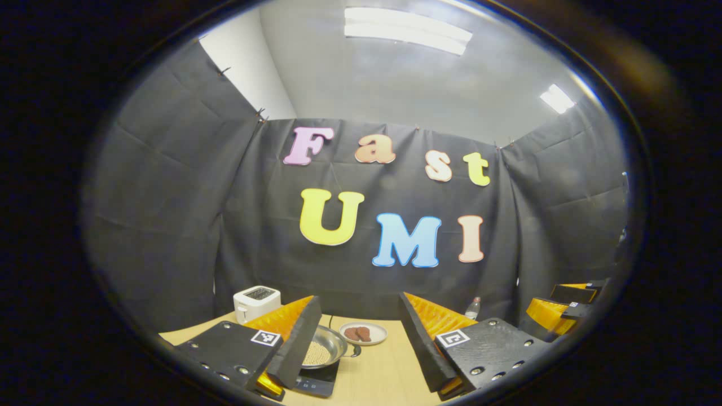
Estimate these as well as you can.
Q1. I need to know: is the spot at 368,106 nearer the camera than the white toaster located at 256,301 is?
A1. no

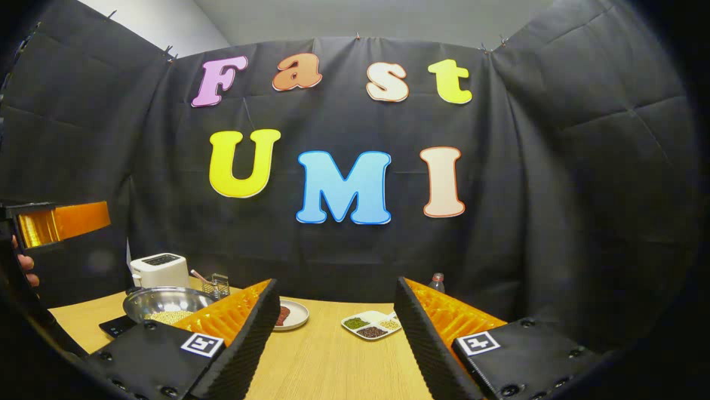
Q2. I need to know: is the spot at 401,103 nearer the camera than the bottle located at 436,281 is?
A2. no

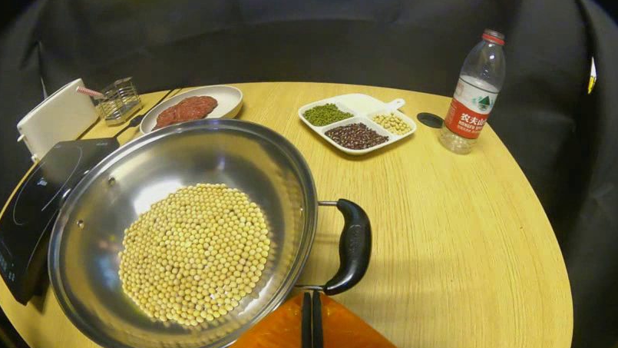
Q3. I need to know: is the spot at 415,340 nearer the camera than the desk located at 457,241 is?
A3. yes

